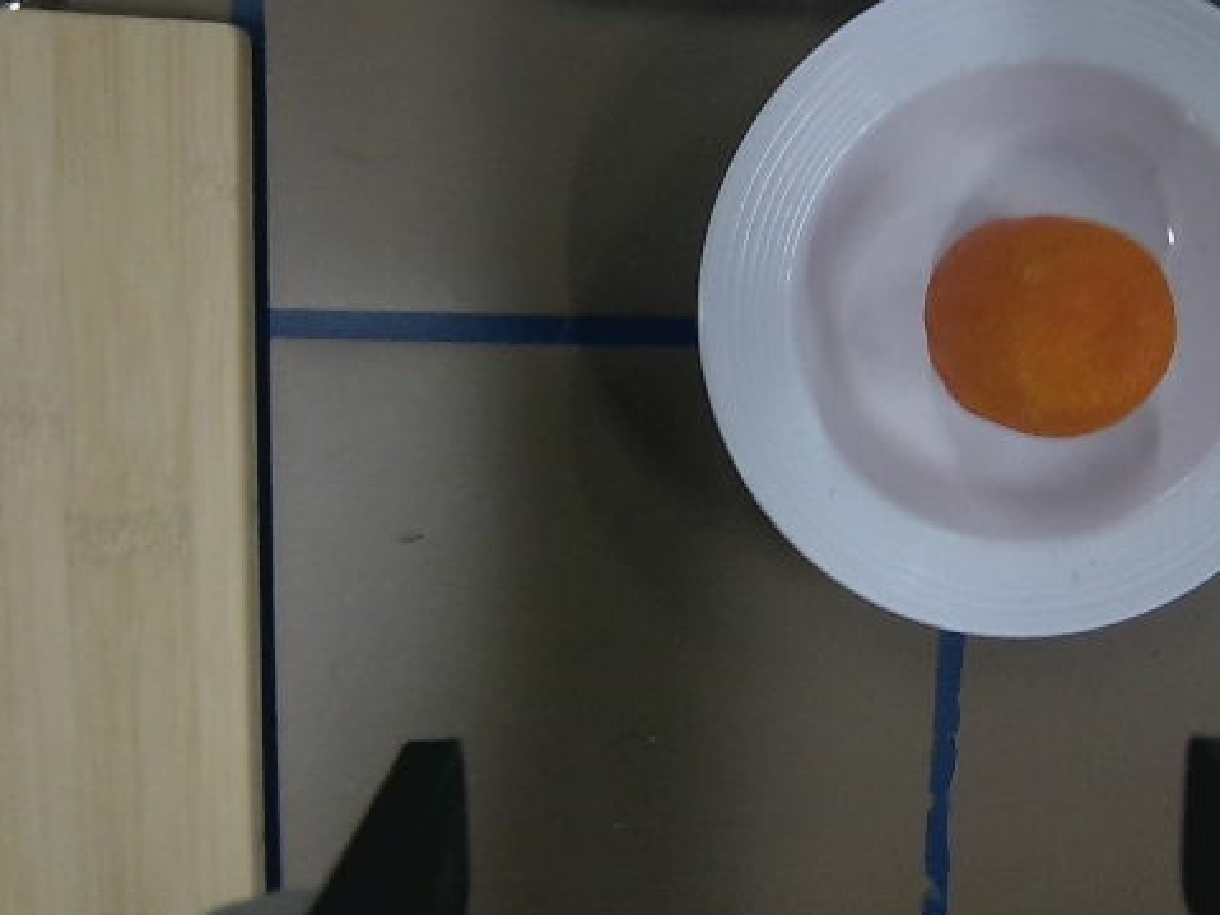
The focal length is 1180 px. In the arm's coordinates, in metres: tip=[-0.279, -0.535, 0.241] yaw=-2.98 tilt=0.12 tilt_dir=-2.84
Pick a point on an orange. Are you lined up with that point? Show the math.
Orange: at (1048, 304)
Going straight down, the gripper lands at: (676, 446)
Error right in the picture ≈ 0.103 m
Error up in the picture ≈ 0.051 m
Picture right, in the arm's axes = (cos(yaw), sin(yaw)) = (cos(-2.98), sin(-2.98)) = (-0.987, -0.161)
Picture up, in the arm's axes = (-sin(yaw), cos(yaw)) = (0.161, -0.987)
Move = error right · picture right + error up · picture up = 0.103 · (-0.987, -0.161) + 0.051 · (0.161, -0.987) = (-0.093, -0.067) m
Goal = tip + move = (-0.279, -0.535) + (-0.093, -0.067) = (-0.372, -0.602) m
Length of the move = √((-0.093)² + (-0.067)²) = 0.115 m
Lined up (within 0.02 m)? 0.115 ≥ 0.02, so no
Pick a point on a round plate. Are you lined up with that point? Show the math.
Round plate: at (1012, 87)
Going straight down, the gripper lands at: (676, 446)
Error right in the picture ≈ 0.109 m
Error up in the picture ≈ 0.118 m
Picture right, in the arm's axes = (cos(yaw), sin(yaw)) = (cos(-2.98), sin(-2.98)) = (-0.987, -0.161)
Picture up, in the arm's axes = (-sin(yaw), cos(yaw)) = (0.161, -0.987)
Move = error right · picture right + error up · picture up = 0.109 · (-0.987, -0.161) + 0.118 · (0.161, -0.987) = (-0.089, -0.134) m
Goal = tip + move = (-0.279, -0.535) + (-0.089, -0.134) = (-0.368, -0.669) m
Length of the move = √((-0.089)² + (-0.134)²) = 0.161 m
Lined up (within 0.02 m)? 0.161 ≥ 0.02, so no
